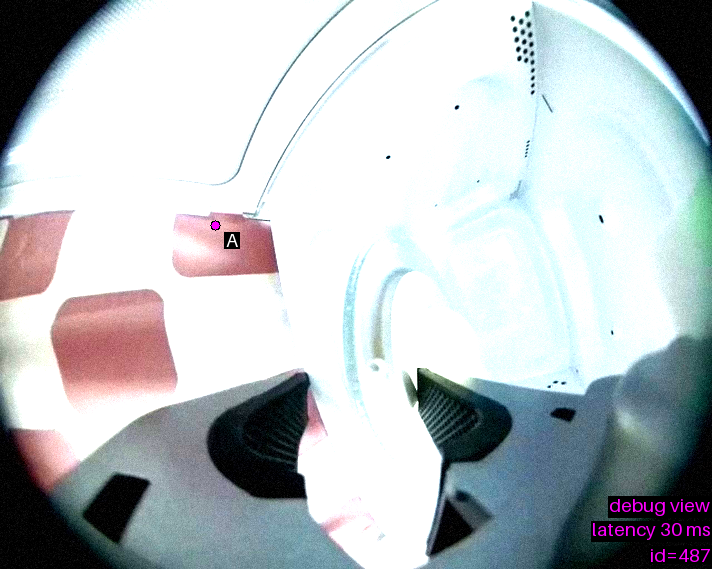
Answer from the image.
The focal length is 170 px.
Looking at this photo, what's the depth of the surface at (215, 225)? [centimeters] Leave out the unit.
9.7
